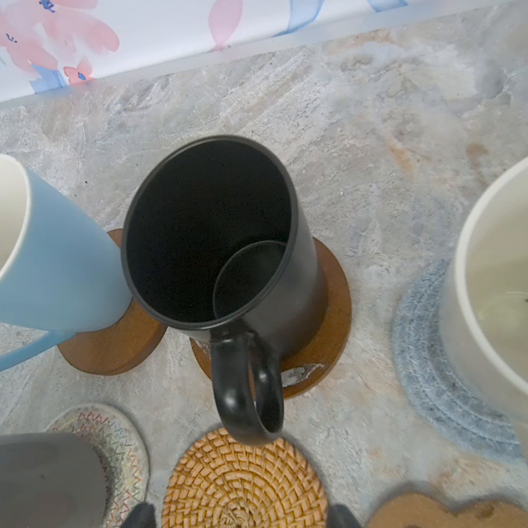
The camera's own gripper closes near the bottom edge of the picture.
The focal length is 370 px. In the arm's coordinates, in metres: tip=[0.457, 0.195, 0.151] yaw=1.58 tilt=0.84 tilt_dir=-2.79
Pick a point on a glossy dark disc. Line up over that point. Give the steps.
Glossy dark disc: pixel (330, 324)
Going straight down, the gripper lands at: (313, 479)
Error right in the picture: about 0.017 m
Error up in the picture: about 0.082 m
Picture right, in the arm's axes = (cos(yaw), sin(yaw)) = (cos(1.58), sin(1.58)) = (-0.009, 1.000)
Picture up, in the arm's axes = (-sin(yaw), cos(yaw)) = (-1.000, -0.009)
Move = error right * picture right + error up * picture up = 0.017 * (-0.009, 1.000) + 0.082 * (-1.000, -0.009) = (-0.082, 0.016) m
Target = tip + move = (0.457, 0.195) + (-0.082, 0.016) = (0.375, 0.211) m
Length of the move = sqrt((-0.082)^2 + 0.016^2) = 0.084 m
Lined up to begin with (within 0.02 m)? 0.084 >= 0.02, so no
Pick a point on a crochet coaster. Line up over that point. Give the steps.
Crochet coaster: pixel (121, 458)
Going straight down, the gripper lands at: (313, 479)
Error right in the picture: about -0.132 m
Error up in the picture: about 0.010 m
Picture right, in the arm's axes = (cos(yaw), sin(yaw)) = (cos(1.58), sin(1.58)) = (-0.009, 1.000)
Picture up, in the arm's axes = (-sin(yaw), cos(yaw)) = (-1.000, -0.009)
Move = error right * picture right + error up * picture up = -0.132 * (-0.009, 1.000) + 0.010 * (-1.000, -0.009) = (-0.009, -0.132) m
Target = tip + move = (0.457, 0.195) + (-0.009, -0.132) = (0.448, 0.063) m
Length of the move = sqrt((-0.009)^2 + (-0.132)^2) = 0.132 m
Lined up to begin with (within 0.02 m)? 0.132 >= 0.02, so no
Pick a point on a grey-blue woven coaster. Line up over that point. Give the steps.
Grey-blue woven coaster: pixel (423, 355)
Going straight down, the gripper lands at: (313, 479)
Error right in the picture: about 0.065 m
Error up in the picture: about 0.061 m
Picture right, in the arm's axes = (cos(yaw), sin(yaw)) = (cos(1.58), sin(1.58)) = (-0.009, 1.000)
Picture up, in the arm's axes = (-sin(yaw), cos(yaw)) = (-1.000, -0.009)
Move = error right * picture right + error up * picture up = 0.065 * (-0.009, 1.000) + 0.061 * (-1.000, -0.009) = (-0.062, 0.064) m
Target = tip + move = (0.457, 0.195) + (-0.062, 0.064) = (0.395, 0.259) m
Length of the move = sqrt((-0.062)^2 + 0.064^2) = 0.089 m
Lined up to begin with (within 0.02 m)? 0.089 >= 0.02, so no
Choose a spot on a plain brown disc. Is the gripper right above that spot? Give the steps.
Plain brown disc: pixel (114, 345)
Going straight down, the gripper lands at: (313, 479)
Error right in the picture: about -0.140 m
Error up in the picture: about 0.083 m
Picture right, in the arm's axes = (cos(yaw), sin(yaw)) = (cos(1.58), sin(1.58)) = (-0.009, 1.000)
Picture up, in the arm's axes = (-sin(yaw), cos(yaw)) = (-1.000, -0.009)
Move = error right * picture right + error up * picture up = -0.140 * (-0.009, 1.000) + 0.083 * (-1.000, -0.009) = (-0.082, -0.141) m
Target = tip + move = (0.457, 0.195) + (-0.082, -0.141) = (0.375, 0.054) m
Length of the move = sqrt((-0.082)^2 + (-0.141)^2) = 0.163 m
Lined up (within 0.02 m)? 0.163 >= 0.02, so no
